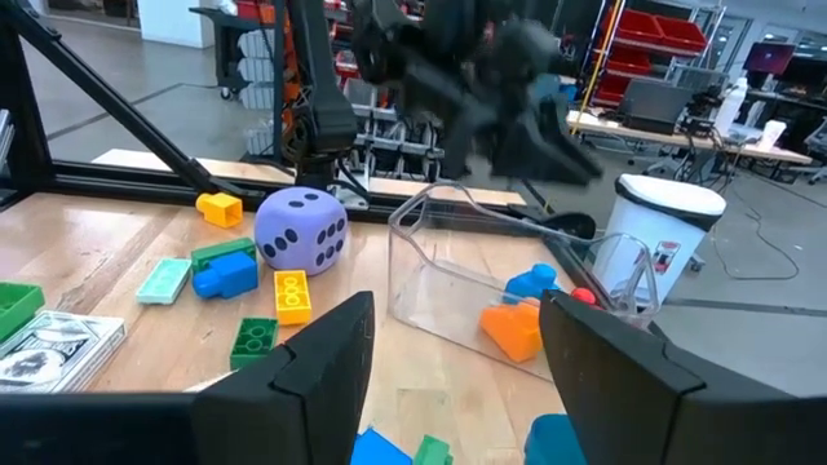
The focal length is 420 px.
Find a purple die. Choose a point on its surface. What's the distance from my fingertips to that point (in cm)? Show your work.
Where the fingertips would meet: at (456, 305), depth ≈ 10.9 cm
Purple die: at (300, 215), depth ≈ 44.8 cm
Forward = object depth - fingertip depth = 44.8 - 10.9 = 33.9 cm
Right of the fingertips ≈ -13.5 cm
Down from the fingertips ≈ -3.9 cm
Total distance = √(forward² + right² + down²) = √(33.9² + (-13.5)² + (-3.9)²) = 36.7 cm
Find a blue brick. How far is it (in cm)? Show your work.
Position in the image: (228, 278)
Edges: (220, 258), (231, 297)
Span in the image = √((231 - 220)² + (297 - 258)²) = 41 px
Actual span ≈ 4.3 cm
Depth = focal length · actual span / span in the image = 420 · 4.3 / 41 = 44.0 cm
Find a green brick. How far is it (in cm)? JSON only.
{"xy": [204, 253], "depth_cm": 43.6}
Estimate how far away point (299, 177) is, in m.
0.59
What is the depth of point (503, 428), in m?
0.34
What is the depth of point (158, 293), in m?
0.40
